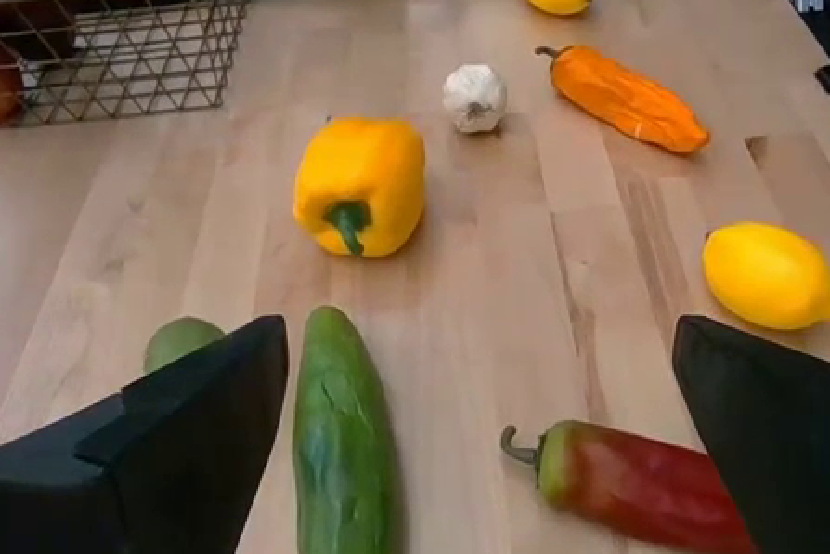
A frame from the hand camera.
Q1. Move the end effector until it points at the cucumber @ (340,439) — how far in each direction, sideways and vertical (mm)?
A1. Left: 50 millimetres, down: 117 millimetres.

Q2. If the hand keeps moving straight where it points, how far until the fingertips are level with the cucumber @ (340,439) (mm)?
A2. 128 millimetres.

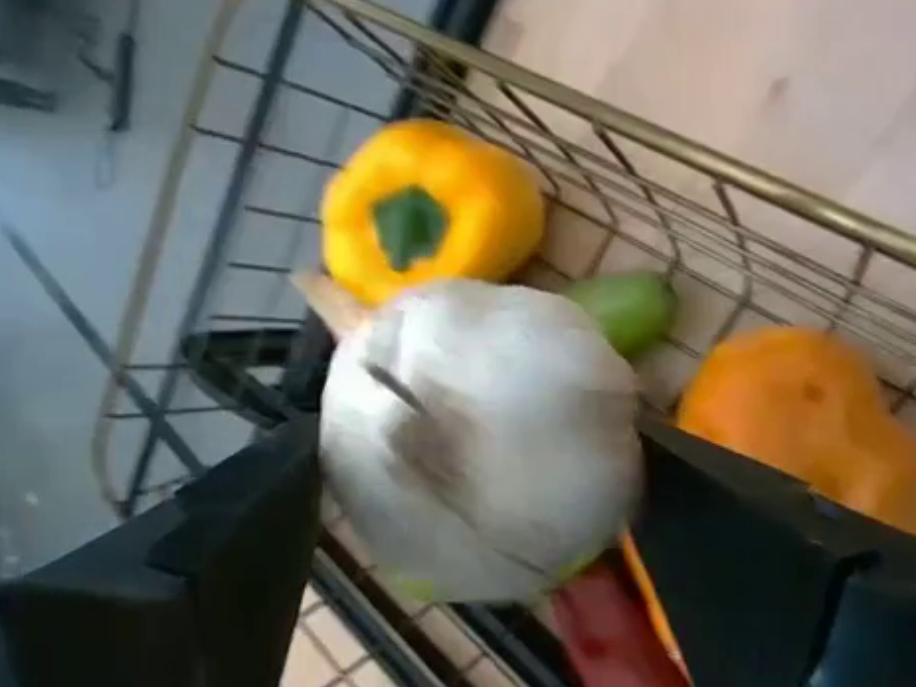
Q3. Move the end effector until it points at the yellow pepper @ (428,208) — how far in each direction, sideways and vertical (mm)?
A3. Left: 3 millimetres, up: 23 millimetres.

Q4. If the hand keeps moving straight where it points, how far until the fingertips are level with the yellow pepper @ (428,208) (mm)?
A4. 129 millimetres.

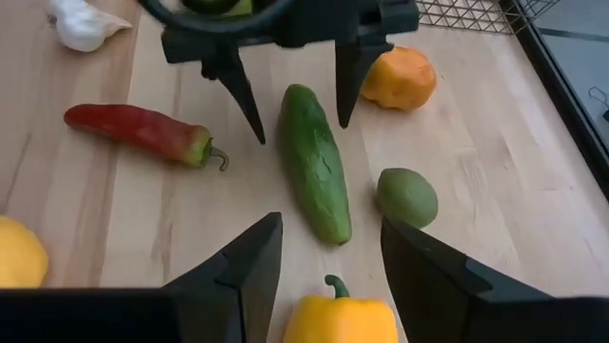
Q5. Move the end effector until it points at the yellow pepper @ (340,319) — how far in each direction, sideways and vertical (mm)?
A5. Right: 9 millimetres, down: 90 millimetres.

Q6. If the hand keeps moving straight where it points, how far until the fingertips are level with the yellow pepper @ (340,319) (mm)?
A6. 46 millimetres.

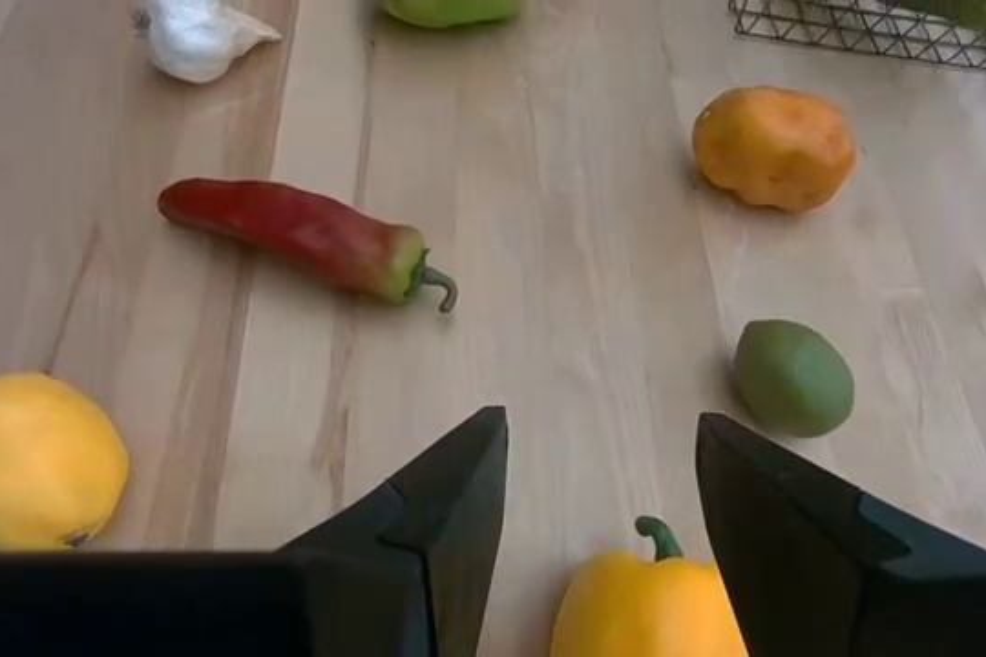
Q7. Move the end effector until it points at the yellow pepper @ (647,604) — how far in each direction, sideways and vertical (mm)?
A7. Right: 18 millimetres, down: 90 millimetres.

Q8. If the hand keeps moving straight where it points, how far until the fingertips are level with the yellow pepper @ (647,604) (mm)?
A8. 48 millimetres.

